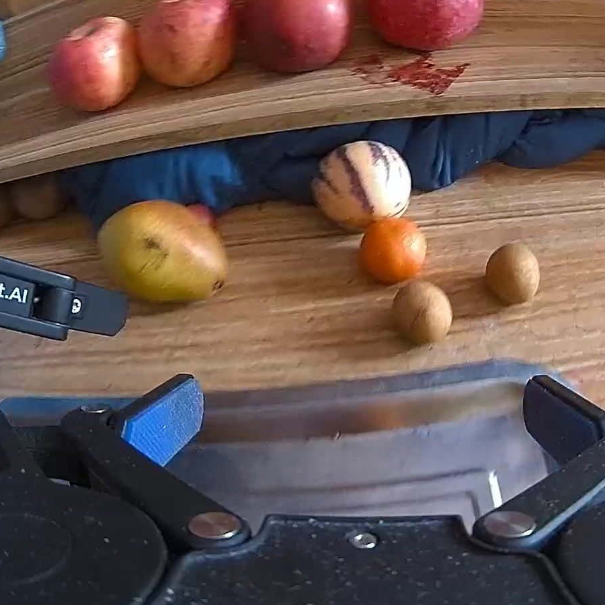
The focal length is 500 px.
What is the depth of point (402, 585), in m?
0.05
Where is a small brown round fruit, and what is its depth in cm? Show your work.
Pixel: (511, 273)
Edge pixels: (512, 243), (512, 304)
Apparent span = 304 - 243 = 61 px
Physical span: about 2.9 cm
Depth = focal length * physical span / apparent span = 500 * 2.9 / 61 = 23.8 cm
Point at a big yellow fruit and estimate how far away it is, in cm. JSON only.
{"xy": [156, 249], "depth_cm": 22.8}
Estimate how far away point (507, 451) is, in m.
0.19
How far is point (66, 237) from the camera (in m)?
0.31
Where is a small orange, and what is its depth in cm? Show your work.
Pixel: (392, 246)
Edge pixels: (359, 250), (425, 250)
Apparent span = 425 - 359 = 66 px
Physical span: about 3.3 cm
Depth = focal length * physical span / apparent span = 500 * 3.3 / 66 = 25.0 cm
